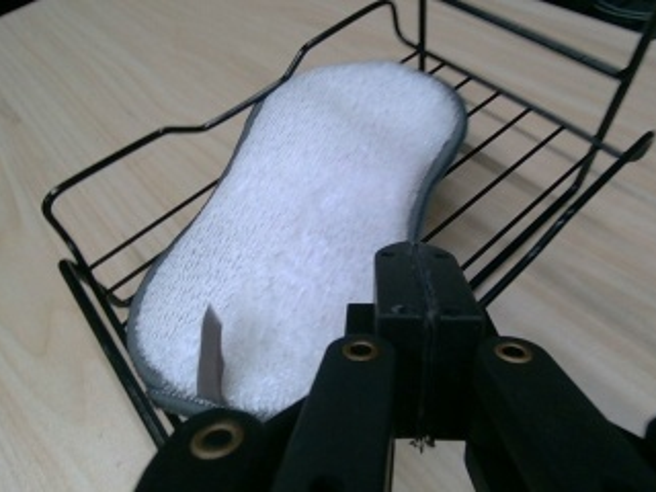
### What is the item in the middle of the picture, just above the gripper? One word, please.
Sponge

### Is the sponge at (302, 224) nearer the camera than the point at (101, 427), or is it the reverse? Reply in plain English.
Between the sponge at (302, 224) and the point at (101, 427), the one that comes first in depth is the sponge at (302, 224).

### The point at (21, 99) is how far from the camera? (Unit: m) Reply in plain English.
From the lens, the point at (21, 99) is about 0.329 m away.

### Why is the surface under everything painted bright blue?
It isn't blue; it's pale wood-grain.

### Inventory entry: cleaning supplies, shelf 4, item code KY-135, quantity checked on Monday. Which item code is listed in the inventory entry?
KY-135

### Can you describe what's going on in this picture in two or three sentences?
A white, fuzzy sponge pad with grey edging lies in a black wire rack on a pale wood-grain surface. The black jaws of a gripper reach in from the bottom of the view. The gripper doesn't appear to be holding the pad.

